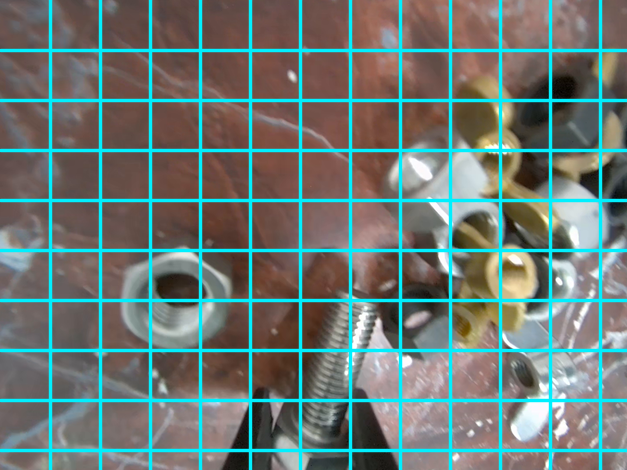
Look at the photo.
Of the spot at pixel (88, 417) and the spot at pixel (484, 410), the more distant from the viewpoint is the spot at pixel (484, 410).
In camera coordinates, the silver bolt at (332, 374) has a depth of 83 millimeters.
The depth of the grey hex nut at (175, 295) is 83 millimeters.
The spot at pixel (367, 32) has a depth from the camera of 75 millimeters.
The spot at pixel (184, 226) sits 79 millimeters from the camera.
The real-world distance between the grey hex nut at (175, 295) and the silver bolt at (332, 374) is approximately 49 millimeters.
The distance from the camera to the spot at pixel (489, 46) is 84 millimeters.
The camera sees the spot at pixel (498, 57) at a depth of 86 millimeters.
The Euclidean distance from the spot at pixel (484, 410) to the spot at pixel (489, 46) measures 143 millimeters.
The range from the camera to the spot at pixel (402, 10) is 76 millimeters.
